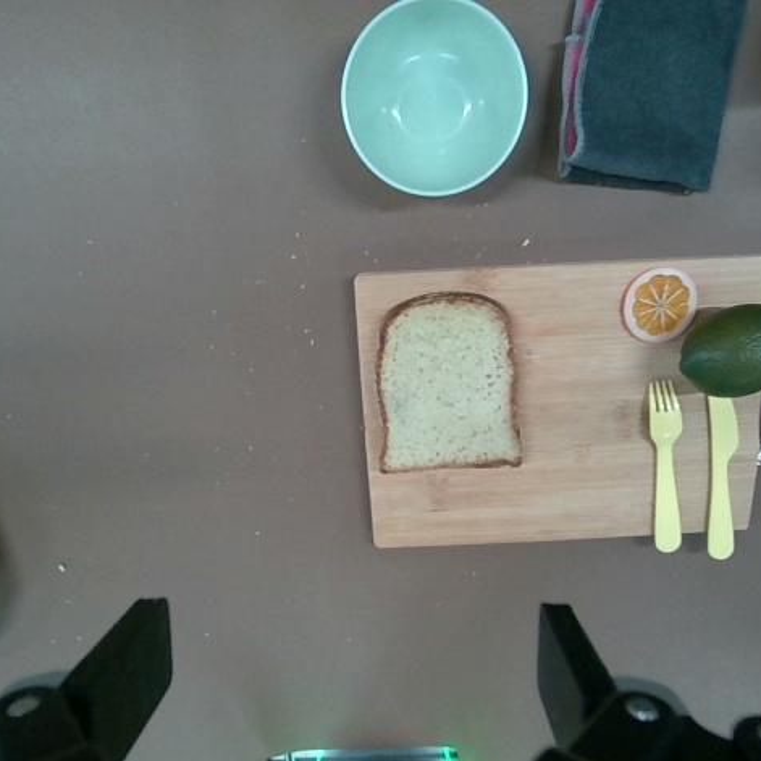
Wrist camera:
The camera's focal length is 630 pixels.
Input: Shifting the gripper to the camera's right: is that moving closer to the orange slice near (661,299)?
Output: Yes
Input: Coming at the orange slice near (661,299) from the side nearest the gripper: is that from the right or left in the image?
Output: Left
